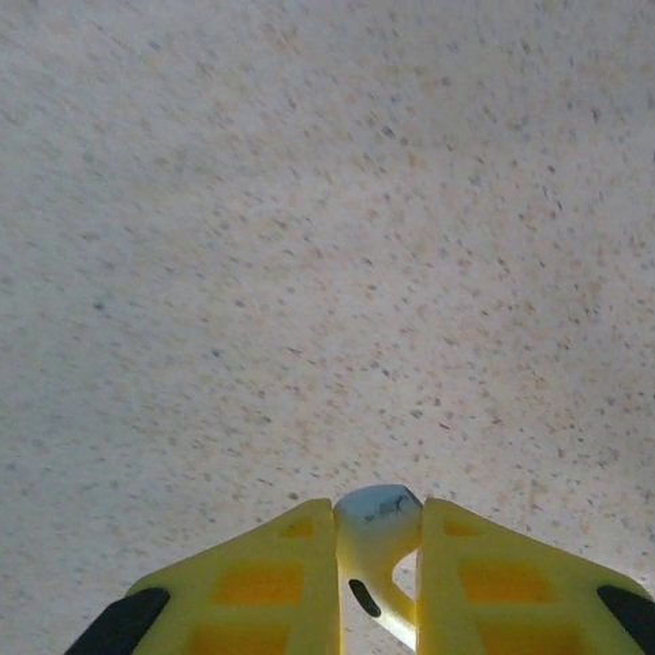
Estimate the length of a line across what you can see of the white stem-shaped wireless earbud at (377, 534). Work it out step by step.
Real size ≈ 2.3 cm
Edge pixels: (373, 618), (380, 484)
Size in the image = √((380 - 373)² + (618 - 484)²) = 134 px
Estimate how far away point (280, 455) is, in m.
0.241
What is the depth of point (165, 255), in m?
0.252
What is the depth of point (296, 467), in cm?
23.9
